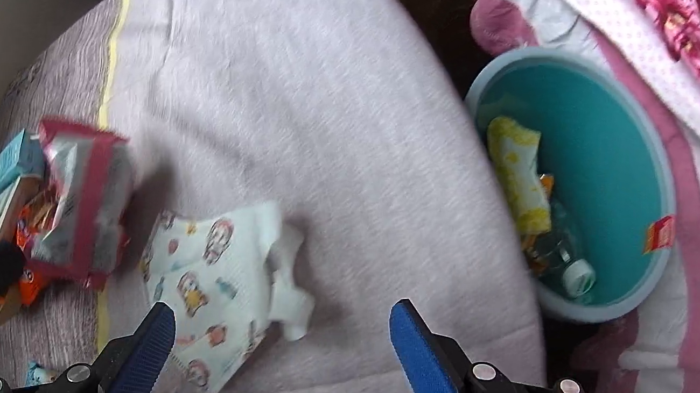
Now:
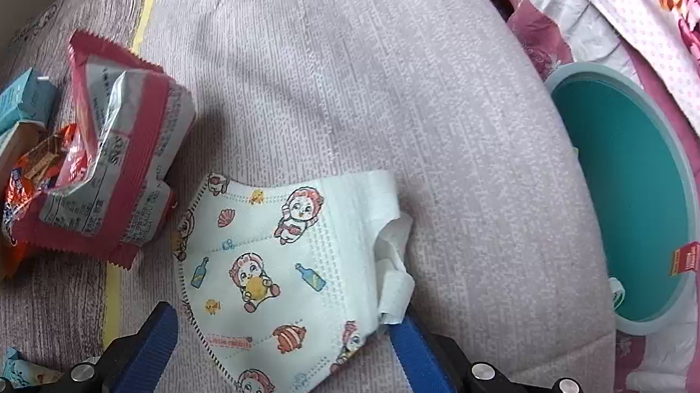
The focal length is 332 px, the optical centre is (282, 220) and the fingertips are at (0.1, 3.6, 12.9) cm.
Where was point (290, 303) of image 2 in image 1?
[215, 309]
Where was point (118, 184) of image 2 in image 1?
[77, 228]
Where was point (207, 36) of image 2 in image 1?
[156, 93]
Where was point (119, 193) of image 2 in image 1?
[79, 235]
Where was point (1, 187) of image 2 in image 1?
[12, 234]
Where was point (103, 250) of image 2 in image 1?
[81, 277]
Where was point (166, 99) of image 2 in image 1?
[107, 161]
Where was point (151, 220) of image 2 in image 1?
[109, 253]
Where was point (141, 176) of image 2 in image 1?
[95, 221]
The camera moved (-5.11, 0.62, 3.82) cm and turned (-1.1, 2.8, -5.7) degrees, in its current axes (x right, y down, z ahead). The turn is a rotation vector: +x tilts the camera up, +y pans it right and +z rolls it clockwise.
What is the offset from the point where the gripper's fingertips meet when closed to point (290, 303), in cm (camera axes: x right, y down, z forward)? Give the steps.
Same point in image 1: (215, 309)
Lens distortion: small
Corrected for the turn = (215, 309) rotated by (1.1, -2.8, 5.7) degrees = (190, 295)
Shift in x = 190 - 290 = -100 px
Pixels from centre = 190 - 282 = -92 px
Depth = (focal length · move right - pixels from centre · move ahead) / shift = (332 · (-5.11) - (-92) · 3.82) / (-100) = (-1696.52 - (-351.44)) / (-100) = -1345.08 / (-100) = 13.5 cm
Right of the camera = (x - centre x) · depth / focal length = (290 - 282) · 13.5 / 332 = 0.3 cm
Down from the camera = (y - centre y) · depth / focal length = (303 - 220) · 13.5 / 332 = 3.4 cm
Offset = (right, down, depth) - fingertips = (0.3, 3.4, 13.5) - (0.1, 3.6, 12.9) = (0.2, -0.2, 0.6) cm
Between the fingers? maybe
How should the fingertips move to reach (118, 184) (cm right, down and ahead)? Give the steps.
Same point in image 1: (77, 228)
Lens distortion: too large to triangulate
Estimated depth ≈ 13.7 cm
Right of the camera ≈ -7.5 cm
Down from the camera ≈ -1.7 cm
Offset = (right, down, depth) - fingertips = (-7.5, -1.7, 13.7) - (0.1, 3.6, 12.9) = (-7.6, -5.3, 0.8) cm
Between the fingers? no
